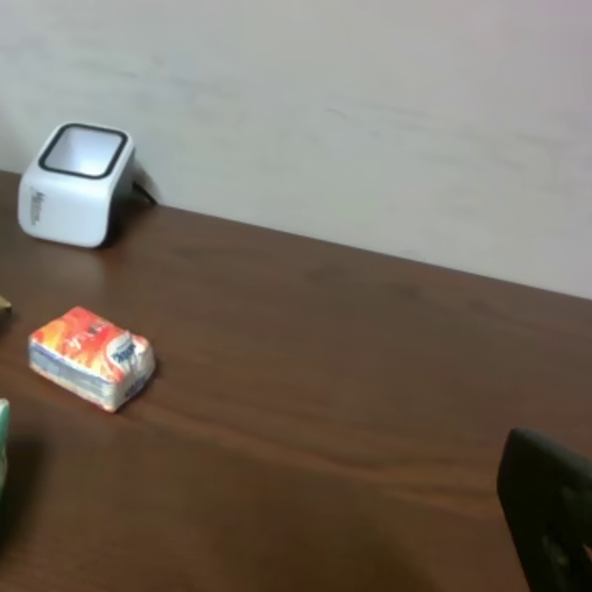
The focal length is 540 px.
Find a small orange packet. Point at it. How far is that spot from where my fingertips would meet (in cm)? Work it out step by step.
Where the fingertips would meet: at (215, 489), depth ≈ 9.5 cm
Small orange packet: at (91, 357), depth ≈ 33.3 cm
Forward = object depth − fingertip depth = 33.3 − 9.5 = 23.8 cm
Right of the fingertips ≈ -7.8 cm
Down from the fingertips ≈ 0.5 cm
Total distance = √(forward² + right² + down²) = √(23.8² + (-7.8)² + 0.5²) = 25.1 cm
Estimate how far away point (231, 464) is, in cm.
31.7
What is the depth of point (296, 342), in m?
0.44
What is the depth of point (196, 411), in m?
0.35
